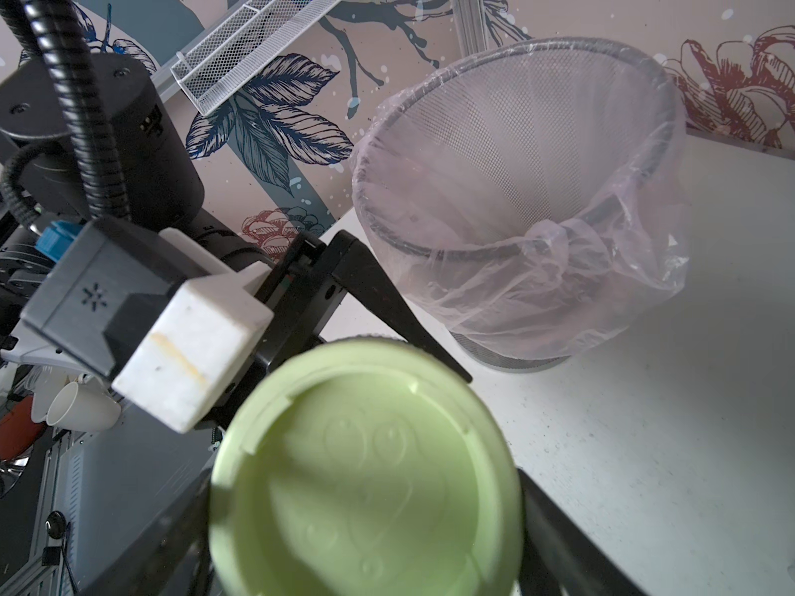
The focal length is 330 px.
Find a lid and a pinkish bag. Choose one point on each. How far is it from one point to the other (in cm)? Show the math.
Lid: at (366, 484), depth ≈ 9.5 cm
Pinkish bag: at (522, 197), depth ≈ 42.9 cm
Offset in the image plane ≈ 26.5 cm
Depth offset = 42.9 - 9.5 = 33.4 cm
Distance = √(offset in the image plane² + depth offset²) = √(26.5² + 33.4²) = 42.6 cm
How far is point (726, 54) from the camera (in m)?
0.437
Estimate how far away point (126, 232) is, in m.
0.082
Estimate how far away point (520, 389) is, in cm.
41.9
